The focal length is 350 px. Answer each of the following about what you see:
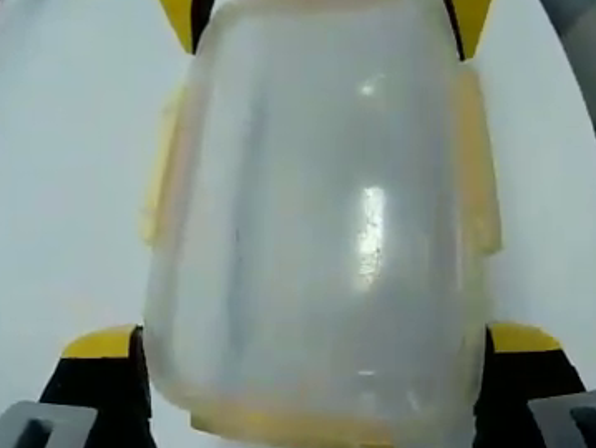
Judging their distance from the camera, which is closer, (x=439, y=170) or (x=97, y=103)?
(x=439, y=170)

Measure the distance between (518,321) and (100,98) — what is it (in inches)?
13.07

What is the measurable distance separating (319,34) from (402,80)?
51 millimetres

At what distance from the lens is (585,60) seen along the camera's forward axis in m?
0.173

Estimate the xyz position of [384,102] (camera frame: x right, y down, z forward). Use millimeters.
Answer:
(42, -59, 162)

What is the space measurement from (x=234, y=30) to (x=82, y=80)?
19.8 cm

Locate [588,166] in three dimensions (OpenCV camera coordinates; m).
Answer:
(0.164, -0.024, 0.148)

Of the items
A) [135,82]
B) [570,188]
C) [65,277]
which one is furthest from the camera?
[135,82]

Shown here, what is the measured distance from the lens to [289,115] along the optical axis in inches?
6.75

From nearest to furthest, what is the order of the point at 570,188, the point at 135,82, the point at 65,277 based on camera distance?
the point at 570,188 → the point at 65,277 → the point at 135,82

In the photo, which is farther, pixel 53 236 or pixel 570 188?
pixel 53 236

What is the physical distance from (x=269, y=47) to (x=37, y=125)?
268 mm

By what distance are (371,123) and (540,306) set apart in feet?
0.420

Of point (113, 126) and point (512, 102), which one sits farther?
point (113, 126)

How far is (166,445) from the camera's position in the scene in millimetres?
174

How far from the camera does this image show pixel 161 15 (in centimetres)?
25.8

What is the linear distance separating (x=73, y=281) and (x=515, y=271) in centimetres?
27.5

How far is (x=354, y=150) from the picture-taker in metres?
0.165

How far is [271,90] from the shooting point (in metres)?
0.173

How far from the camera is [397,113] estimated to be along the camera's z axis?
0.160 meters

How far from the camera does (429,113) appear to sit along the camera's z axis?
0.155 m

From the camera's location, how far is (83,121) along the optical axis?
9.85 inches

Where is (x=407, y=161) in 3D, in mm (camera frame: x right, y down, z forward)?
(51, -28, 158)
